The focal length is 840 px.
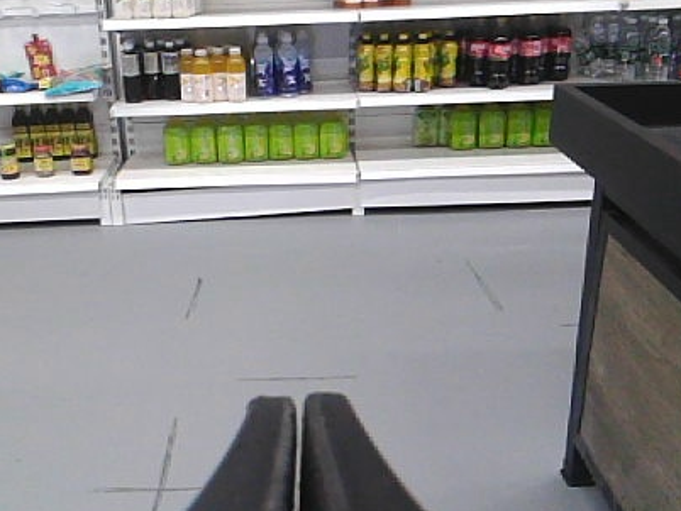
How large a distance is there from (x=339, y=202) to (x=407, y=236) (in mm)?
312

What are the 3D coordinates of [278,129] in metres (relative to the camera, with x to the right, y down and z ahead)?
(-0.226, -0.459, 3.030)

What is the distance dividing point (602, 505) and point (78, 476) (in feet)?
3.17

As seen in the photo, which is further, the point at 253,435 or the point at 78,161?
the point at 78,161

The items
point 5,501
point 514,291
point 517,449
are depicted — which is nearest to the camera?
point 5,501

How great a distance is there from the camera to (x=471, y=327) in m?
2.17

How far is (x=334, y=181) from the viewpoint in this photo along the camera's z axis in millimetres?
2922

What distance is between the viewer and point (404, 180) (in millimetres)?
2948

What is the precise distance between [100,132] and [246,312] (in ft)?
4.29

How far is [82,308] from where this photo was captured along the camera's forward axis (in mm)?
2289

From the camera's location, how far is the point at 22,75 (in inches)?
119.58

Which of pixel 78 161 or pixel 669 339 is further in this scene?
pixel 78 161

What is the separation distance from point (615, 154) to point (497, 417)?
2.625ft

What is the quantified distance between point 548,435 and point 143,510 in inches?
31.77

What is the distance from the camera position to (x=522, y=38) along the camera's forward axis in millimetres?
2982

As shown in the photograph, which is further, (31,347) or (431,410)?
(31,347)

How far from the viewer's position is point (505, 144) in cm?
317.0

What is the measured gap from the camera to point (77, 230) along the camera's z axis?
9.426 ft

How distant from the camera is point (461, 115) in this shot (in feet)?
10.18

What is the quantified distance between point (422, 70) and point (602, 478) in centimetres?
182.5

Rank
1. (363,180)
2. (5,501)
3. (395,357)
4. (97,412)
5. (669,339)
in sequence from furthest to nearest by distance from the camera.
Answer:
(363,180)
(395,357)
(97,412)
(5,501)
(669,339)

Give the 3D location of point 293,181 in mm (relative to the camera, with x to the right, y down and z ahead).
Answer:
(-164, -257, 2917)

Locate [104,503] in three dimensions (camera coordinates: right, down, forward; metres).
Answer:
(-0.432, 0.454, 1.522)
